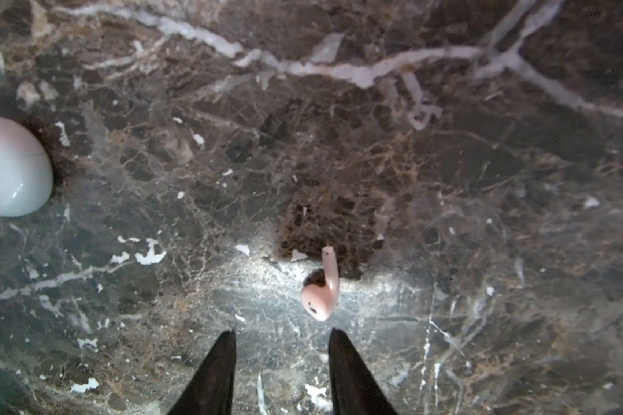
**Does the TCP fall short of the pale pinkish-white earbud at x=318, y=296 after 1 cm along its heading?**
yes

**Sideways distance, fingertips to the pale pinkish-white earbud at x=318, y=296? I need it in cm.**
right by 1.9 cm

